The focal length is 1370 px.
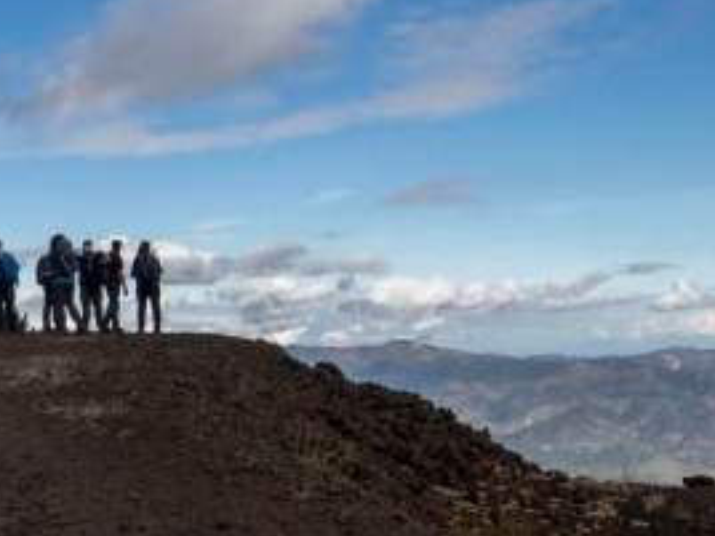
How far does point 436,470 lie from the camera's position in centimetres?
1439

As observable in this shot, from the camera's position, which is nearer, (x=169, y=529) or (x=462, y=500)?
(x=169, y=529)

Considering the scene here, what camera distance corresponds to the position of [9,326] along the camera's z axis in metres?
22.5

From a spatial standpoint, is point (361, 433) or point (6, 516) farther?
point (361, 433)

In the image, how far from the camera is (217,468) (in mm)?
11988

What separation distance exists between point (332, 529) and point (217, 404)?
3.80m

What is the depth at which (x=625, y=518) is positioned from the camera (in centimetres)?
1399

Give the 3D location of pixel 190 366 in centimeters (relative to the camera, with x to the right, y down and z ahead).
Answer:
(-196, 116, 1606)

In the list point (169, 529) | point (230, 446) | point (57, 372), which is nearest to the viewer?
point (169, 529)

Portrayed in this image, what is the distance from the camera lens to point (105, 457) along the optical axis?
40.2ft

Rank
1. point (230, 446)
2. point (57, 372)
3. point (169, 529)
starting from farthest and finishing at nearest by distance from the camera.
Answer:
point (57, 372) > point (230, 446) > point (169, 529)

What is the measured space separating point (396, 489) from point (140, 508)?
2.92 metres

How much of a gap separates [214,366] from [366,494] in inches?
181

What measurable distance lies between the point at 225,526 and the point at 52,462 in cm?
227

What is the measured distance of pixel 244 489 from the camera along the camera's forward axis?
37.7 ft

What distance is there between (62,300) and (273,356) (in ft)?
16.7

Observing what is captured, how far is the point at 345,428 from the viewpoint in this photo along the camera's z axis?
589 inches

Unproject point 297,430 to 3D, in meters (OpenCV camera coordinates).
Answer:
(-0.61, 1.65, 13.89)

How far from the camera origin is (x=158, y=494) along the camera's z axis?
442 inches

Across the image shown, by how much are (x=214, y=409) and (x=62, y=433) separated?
65.5 inches

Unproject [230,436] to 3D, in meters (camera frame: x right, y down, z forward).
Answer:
(-1.21, 1.60, 13.03)

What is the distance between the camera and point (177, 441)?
12.7m
